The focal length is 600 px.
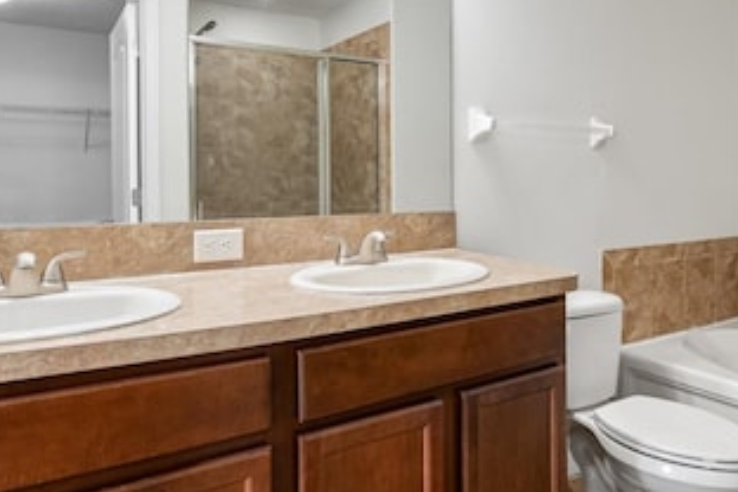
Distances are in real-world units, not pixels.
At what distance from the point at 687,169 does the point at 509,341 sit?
1.78m

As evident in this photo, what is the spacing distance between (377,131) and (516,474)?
3.46 ft

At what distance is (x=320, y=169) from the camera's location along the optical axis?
181cm

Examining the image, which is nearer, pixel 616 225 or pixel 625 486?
pixel 625 486

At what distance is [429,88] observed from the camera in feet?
6.45

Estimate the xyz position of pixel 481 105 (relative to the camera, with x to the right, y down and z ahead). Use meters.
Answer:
(0.40, -0.50, 2.06)

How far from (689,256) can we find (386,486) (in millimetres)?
2065

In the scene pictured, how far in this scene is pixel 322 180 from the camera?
181 centimetres

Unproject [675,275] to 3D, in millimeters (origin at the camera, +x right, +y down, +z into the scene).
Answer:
(1389, 123, 2659)

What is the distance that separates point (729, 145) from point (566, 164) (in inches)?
46.2

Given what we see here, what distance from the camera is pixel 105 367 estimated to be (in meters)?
1.00

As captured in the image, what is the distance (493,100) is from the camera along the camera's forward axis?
6.85 feet

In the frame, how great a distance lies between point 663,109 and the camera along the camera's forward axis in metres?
2.57

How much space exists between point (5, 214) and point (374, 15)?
1.16 m

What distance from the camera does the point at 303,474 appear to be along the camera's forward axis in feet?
3.93

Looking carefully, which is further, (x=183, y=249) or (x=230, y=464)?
(x=183, y=249)

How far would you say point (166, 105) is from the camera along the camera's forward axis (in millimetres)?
1579

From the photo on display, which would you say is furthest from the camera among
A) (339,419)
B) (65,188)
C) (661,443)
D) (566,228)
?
(566,228)

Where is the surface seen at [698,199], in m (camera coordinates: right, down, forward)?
(1.56, -0.23, 2.74)

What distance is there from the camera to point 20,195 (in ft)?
4.70

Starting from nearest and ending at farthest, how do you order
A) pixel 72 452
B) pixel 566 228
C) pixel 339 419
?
1. pixel 72 452
2. pixel 339 419
3. pixel 566 228

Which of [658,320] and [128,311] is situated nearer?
[128,311]

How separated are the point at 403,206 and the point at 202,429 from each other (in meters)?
1.05
